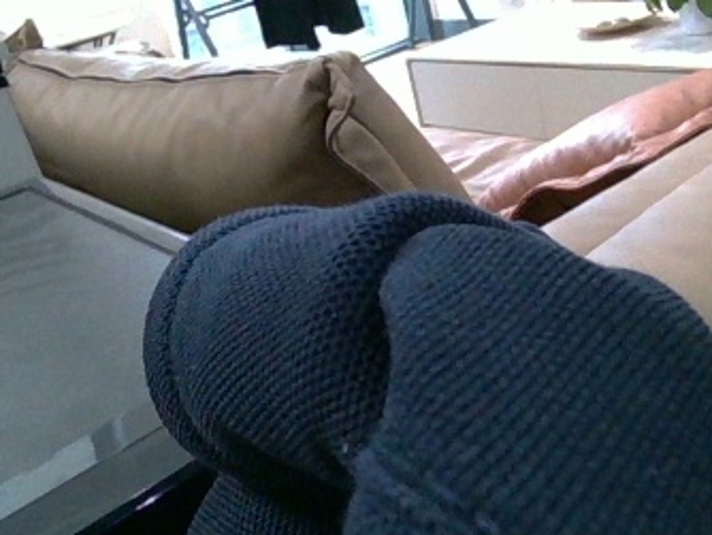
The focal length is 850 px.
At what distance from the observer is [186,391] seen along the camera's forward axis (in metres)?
0.088

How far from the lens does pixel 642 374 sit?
0.062 metres

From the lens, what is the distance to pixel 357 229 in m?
0.075

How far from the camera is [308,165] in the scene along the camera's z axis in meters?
0.705

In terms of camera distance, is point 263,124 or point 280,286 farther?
point 263,124

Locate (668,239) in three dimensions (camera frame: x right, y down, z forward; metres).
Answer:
(0.232, -0.020, 0.618)

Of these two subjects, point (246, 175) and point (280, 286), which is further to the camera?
point (246, 175)

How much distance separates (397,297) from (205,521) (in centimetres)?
4.6

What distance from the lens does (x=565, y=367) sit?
61 mm

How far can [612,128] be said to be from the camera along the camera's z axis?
1018 mm

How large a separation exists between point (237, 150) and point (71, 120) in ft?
1.154

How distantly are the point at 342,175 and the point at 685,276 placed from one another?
284 millimetres

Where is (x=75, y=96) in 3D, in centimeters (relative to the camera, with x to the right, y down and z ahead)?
(-33.0, -20.1, 102.5)

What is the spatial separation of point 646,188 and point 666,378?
751 millimetres

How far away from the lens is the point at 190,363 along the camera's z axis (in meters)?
0.086

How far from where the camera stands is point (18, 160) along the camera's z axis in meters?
0.734

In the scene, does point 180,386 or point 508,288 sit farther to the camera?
point 180,386
